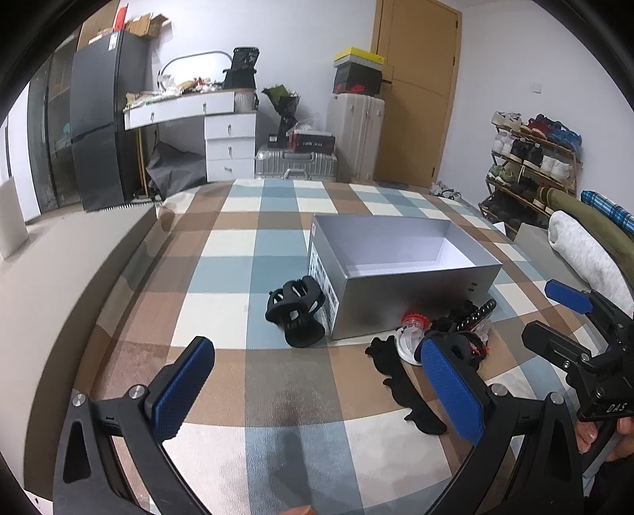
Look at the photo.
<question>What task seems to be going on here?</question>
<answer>Apparently packing small items into a box</answer>
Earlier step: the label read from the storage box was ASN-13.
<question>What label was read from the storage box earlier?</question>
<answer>ASN-13</answer>
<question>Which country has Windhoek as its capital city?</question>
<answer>Namibia</answer>
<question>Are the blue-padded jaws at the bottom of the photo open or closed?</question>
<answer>The jaws are open, with a wide gap between them.</answer>
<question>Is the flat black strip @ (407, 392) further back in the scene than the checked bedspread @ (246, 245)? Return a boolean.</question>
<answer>False</answer>
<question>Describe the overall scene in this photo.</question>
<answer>A bedroom is seen over a bed with a brown, blue and white checked cover, where an open silver-grey box sits among some small, mostly black items. Behind it are a white desk with drawers, suitcases, a dark fridge and a brown door. A shoe rack stands on the right, and gripper jaws with blue pads reach in from the edges.</answer>
